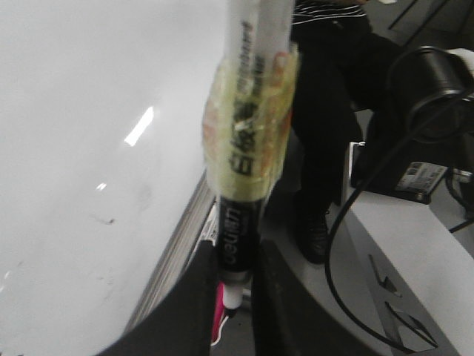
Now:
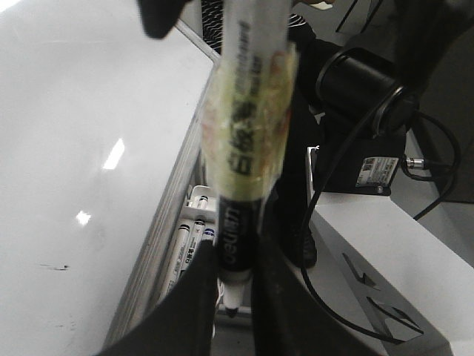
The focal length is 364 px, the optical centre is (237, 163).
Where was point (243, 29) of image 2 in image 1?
moved
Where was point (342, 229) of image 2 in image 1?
[374, 230]
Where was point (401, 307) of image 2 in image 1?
[419, 317]
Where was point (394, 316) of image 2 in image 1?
[409, 325]
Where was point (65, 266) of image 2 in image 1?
[111, 220]
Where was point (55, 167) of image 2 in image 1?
[112, 121]
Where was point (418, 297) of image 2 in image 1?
[440, 310]
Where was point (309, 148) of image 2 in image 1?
[352, 143]
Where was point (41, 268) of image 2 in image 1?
[89, 218]
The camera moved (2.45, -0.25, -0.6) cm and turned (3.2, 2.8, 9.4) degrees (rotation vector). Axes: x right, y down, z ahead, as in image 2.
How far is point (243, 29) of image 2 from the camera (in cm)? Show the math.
Match in image 1: it moved, so can't triangulate
Estimated depth ≈ 7.3 cm
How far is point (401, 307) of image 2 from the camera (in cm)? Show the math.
Match in image 1: (419, 317)
Lens distortion: small
Without the rotation = (419, 317) rotated by (-3.2, -2.8, -9.4) degrees = (425, 307)
Shift in x = 425 - 401 = 24 px
Pixels from centre = 425 - 237 = 188 px
Depth = (focal length × move right - pixels from centre × move ahead) / shift = (364 × 2.45 - 188 × (-0.6)) / 24 = (891.8 - (-112.8)) / 24 = 1004.6 / 24 = 41.9 cm
